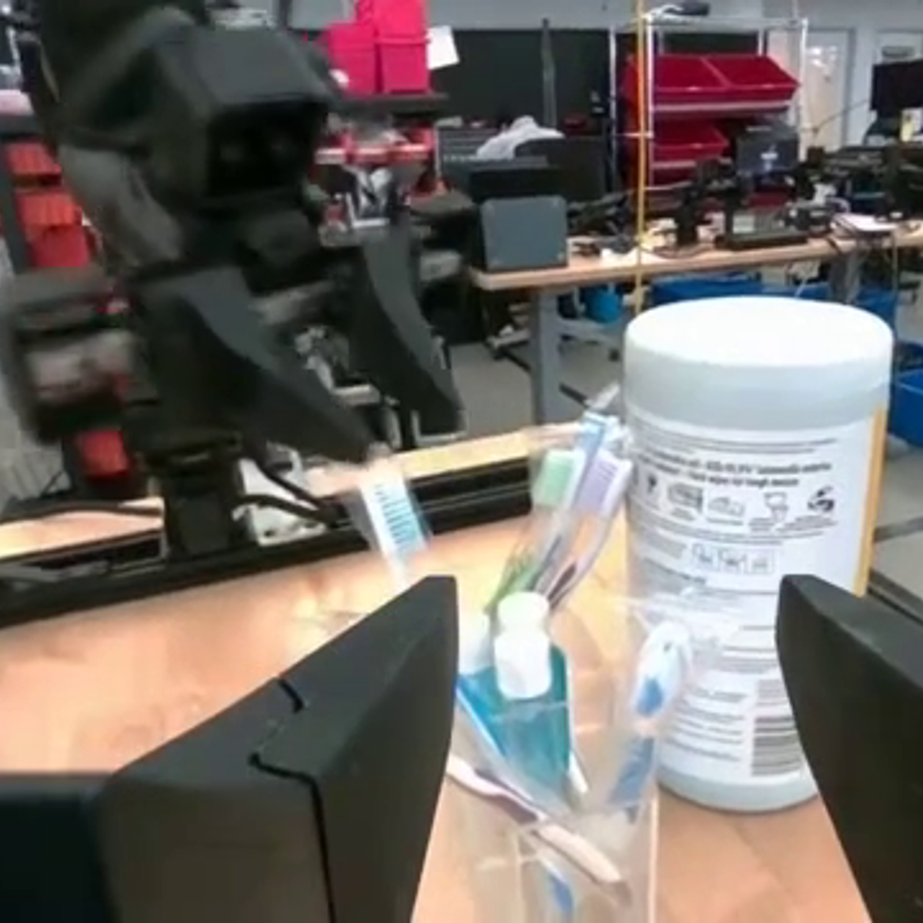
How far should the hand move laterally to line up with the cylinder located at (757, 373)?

6.7 cm right.

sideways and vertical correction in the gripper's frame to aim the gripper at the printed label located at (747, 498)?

6.7 cm right, then 6.5 cm down.

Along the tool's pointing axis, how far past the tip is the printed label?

19.0 cm.

